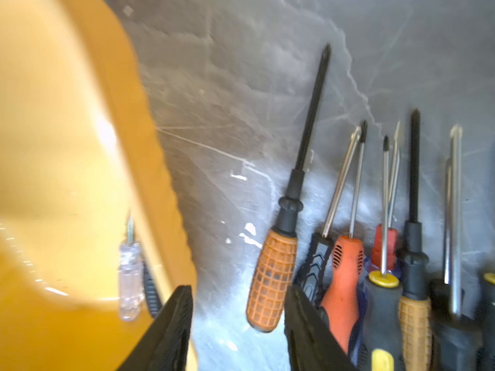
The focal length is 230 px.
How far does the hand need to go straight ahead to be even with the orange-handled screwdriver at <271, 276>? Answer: 4.5cm.
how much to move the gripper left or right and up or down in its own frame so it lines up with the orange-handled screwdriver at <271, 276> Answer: Right: 2.5cm, down: 4.2cm.
